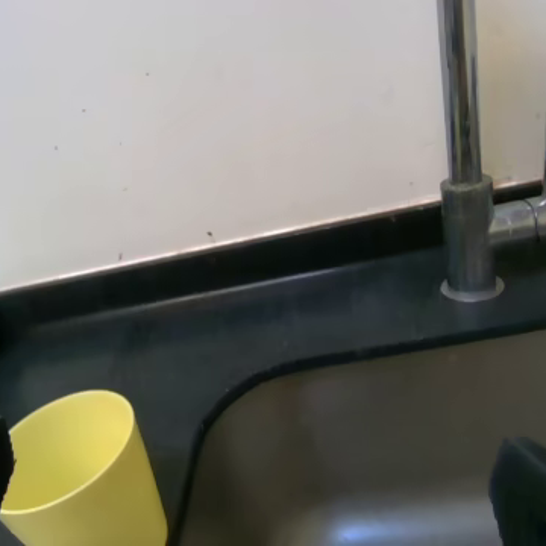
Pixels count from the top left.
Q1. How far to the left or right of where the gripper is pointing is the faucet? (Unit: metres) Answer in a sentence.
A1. The horizontal offset in the image from the tool tip to the faucet is 0.167 m to the right.

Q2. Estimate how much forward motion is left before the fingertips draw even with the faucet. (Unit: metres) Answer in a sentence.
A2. The forward distance from the fingertips along the tool axis to the faucet is 0.274 m.

